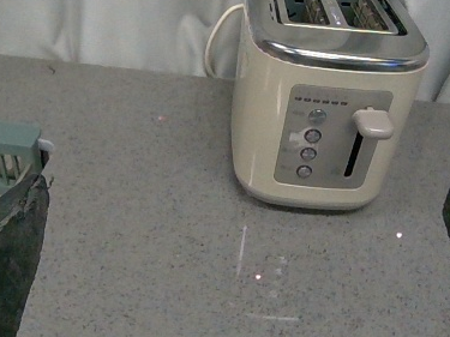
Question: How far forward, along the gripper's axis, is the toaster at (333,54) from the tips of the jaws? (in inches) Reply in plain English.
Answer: Measured along the approach axis, the fingertips are short of the toaster at (333,54) by 10.5in.

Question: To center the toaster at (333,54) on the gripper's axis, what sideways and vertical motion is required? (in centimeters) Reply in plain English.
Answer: The in-plane displacement from the gripper axis to the toaster at (333,54) amounts to 9.6cm right and 8.7cm down.

